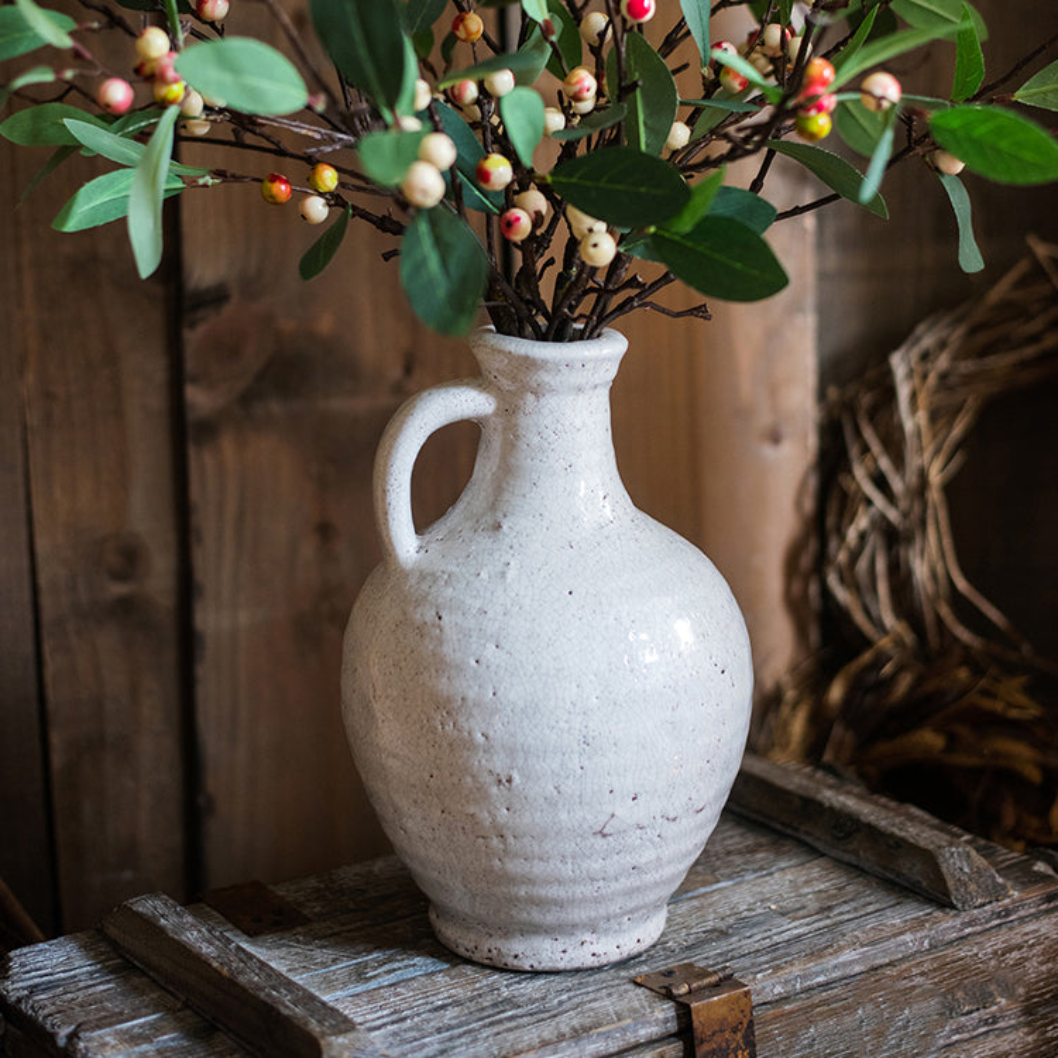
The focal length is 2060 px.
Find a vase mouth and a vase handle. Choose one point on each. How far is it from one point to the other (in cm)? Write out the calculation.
Vase mouth: pixel (548, 360), depth: about 96.8 cm
Vase handle: pixel (408, 452), depth: about 98.5 cm
Difference across the image: about 7.9 cm
Depth difference = 98.5 - 96.8 = 1.7 cm
Straight-line distance = sqrt(difference across the image^2 + depth difference^2) = sqrt(7.9^2 + 1.7^2) = 8.1 cm
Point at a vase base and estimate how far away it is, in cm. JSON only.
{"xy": [546, 945], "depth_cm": 101.4}
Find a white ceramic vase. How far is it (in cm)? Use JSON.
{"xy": [540, 673], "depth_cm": 94.9}
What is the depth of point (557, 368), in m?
0.971
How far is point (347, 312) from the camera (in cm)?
131.9
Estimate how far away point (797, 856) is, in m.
1.146
